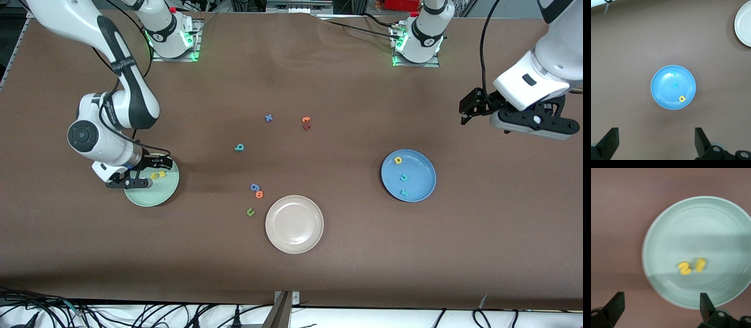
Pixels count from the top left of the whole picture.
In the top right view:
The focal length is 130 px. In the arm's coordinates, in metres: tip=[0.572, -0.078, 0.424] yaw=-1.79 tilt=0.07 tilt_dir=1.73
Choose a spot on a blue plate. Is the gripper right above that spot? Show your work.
Blue plate: at (661, 90)
Where the gripper would land: (669, 84)
Error right in the image: about -0.036 m
Error up in the image: about -0.026 m
Image right, in the arm's axes = (cos(yaw), sin(yaw)) = (cos(-1.79), sin(-1.79)) = (-0.217, -0.976)
Image up, in the arm's axes = (-sin(yaw), cos(yaw)) = (0.976, -0.217)
Move = error right * image right + error up * image up = -0.036 * (-0.217, -0.976) + (-0.026) * (0.976, -0.217) = (-0.018, 0.041) m
New position = tip + move = (0.572, -0.078) + (-0.018, 0.041) = (0.554, -0.037) m
Length of the move = sqrt((-0.018)^2 + 0.041^2) = 0.045 m
Lined up (within 0.02 m)? 0.045 >= 0.02, so no
